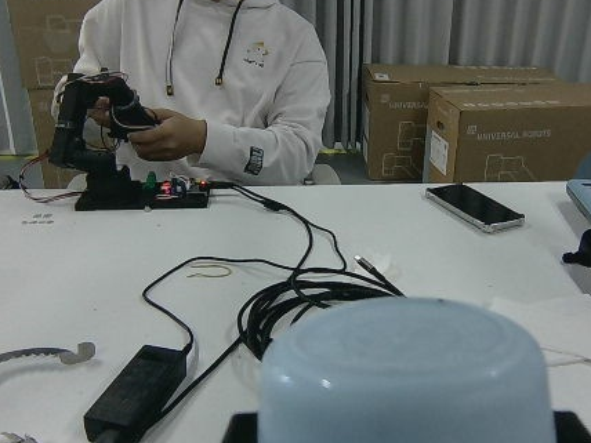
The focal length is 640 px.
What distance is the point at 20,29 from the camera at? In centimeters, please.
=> 258.9 cm or so.
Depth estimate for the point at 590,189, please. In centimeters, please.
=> Approximately 97.6 cm.
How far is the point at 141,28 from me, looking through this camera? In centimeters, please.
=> Roughly 137.7 cm from the viewpoint.
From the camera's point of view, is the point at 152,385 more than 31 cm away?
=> yep
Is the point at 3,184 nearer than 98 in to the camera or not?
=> yep
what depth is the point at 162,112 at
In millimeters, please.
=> Roughly 1215 mm from the viewpoint.
